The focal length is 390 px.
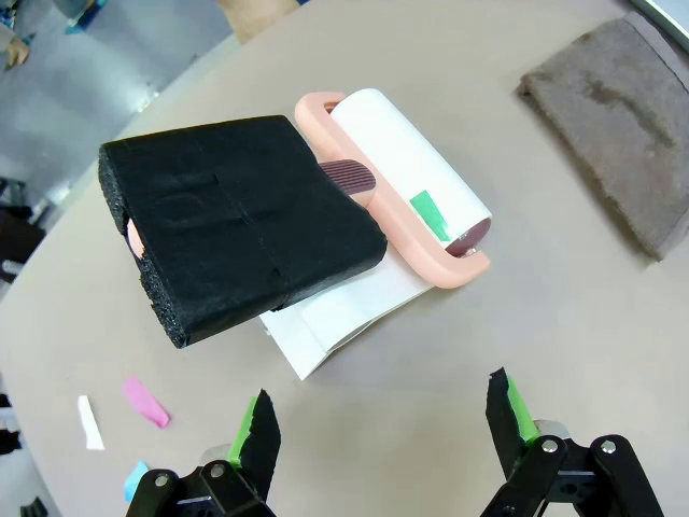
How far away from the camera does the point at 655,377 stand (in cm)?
19.7

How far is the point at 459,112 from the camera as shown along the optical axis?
254mm

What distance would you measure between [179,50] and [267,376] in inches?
58.42

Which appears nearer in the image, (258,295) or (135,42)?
(258,295)

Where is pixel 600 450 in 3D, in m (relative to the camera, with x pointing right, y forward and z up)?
(0.064, 0.075, -0.047)

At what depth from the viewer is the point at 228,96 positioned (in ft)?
0.958

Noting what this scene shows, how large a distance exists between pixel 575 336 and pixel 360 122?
184 millimetres

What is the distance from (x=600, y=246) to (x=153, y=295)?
0.254m

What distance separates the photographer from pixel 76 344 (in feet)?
0.929

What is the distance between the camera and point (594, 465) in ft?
0.240

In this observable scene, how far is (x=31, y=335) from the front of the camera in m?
0.298

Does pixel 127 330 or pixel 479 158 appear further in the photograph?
pixel 127 330

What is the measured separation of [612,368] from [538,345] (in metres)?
0.057

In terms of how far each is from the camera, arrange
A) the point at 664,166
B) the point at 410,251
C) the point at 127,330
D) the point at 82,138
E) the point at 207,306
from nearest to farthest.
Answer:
the point at 207,306, the point at 410,251, the point at 664,166, the point at 127,330, the point at 82,138

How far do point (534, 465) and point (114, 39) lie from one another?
1.538 metres

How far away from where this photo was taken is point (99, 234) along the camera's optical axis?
11.63 inches

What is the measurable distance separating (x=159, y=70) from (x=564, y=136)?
1.515 metres

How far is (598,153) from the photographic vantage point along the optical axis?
0.216m

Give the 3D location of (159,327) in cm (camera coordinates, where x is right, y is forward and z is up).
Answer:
(-13.9, 26.8, -4.7)

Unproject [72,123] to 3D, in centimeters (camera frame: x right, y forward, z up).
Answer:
(-102.4, 115.1, 53.3)

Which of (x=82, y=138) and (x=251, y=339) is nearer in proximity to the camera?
(x=251, y=339)

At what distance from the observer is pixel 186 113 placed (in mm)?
298

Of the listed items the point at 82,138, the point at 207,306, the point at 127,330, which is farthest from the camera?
the point at 82,138
